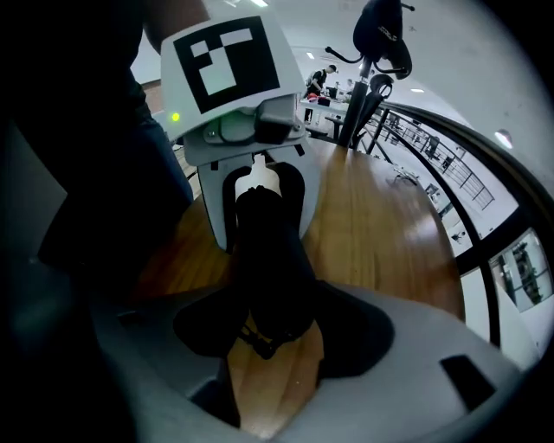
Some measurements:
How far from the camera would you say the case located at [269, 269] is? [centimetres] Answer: 10.2 centimeters.
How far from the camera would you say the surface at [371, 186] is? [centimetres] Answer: 28.3 centimeters.
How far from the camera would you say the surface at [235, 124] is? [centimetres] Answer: 7.8 centimeters.
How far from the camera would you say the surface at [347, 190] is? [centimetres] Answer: 26.4 centimeters.
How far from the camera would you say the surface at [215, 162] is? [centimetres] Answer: 9.7 centimeters.
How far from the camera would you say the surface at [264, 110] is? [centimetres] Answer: 6.7 centimeters.
